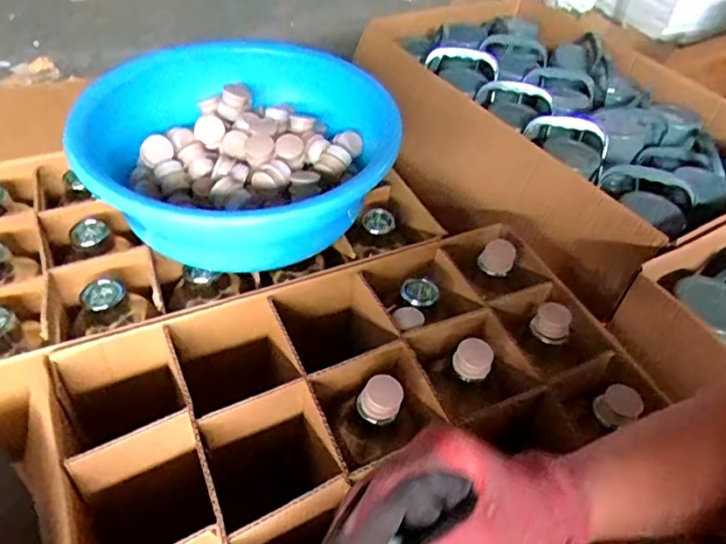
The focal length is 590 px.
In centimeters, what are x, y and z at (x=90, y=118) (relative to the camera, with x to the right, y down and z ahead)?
(-32.2, -18.2, 70.2)

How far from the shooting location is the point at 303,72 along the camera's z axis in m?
0.837

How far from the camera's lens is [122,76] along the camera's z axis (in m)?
0.751

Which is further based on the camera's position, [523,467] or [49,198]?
[49,198]

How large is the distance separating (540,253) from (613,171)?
174mm

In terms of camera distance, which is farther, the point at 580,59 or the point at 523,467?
the point at 580,59

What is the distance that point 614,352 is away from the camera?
0.671 meters

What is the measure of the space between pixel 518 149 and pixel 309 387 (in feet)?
1.386

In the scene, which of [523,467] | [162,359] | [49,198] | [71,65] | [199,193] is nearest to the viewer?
[523,467]

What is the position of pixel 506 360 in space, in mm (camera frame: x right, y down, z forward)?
(163, 101, 674)

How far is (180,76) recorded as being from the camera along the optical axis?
812 mm

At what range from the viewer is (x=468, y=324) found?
2.259ft

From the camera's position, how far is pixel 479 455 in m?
0.297

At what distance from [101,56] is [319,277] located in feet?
4.567

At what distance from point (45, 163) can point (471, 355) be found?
63.2cm

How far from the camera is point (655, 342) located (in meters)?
0.651

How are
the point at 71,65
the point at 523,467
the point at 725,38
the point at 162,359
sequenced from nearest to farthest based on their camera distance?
1. the point at 523,467
2. the point at 162,359
3. the point at 725,38
4. the point at 71,65

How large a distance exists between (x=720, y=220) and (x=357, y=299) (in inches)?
18.02

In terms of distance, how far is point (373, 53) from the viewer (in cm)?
104.7

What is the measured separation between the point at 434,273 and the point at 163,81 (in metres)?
0.444

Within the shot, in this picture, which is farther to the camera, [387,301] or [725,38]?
[725,38]

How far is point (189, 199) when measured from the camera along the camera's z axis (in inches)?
29.37

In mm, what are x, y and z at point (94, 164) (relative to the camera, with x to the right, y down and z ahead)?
(-289, -115, 637)
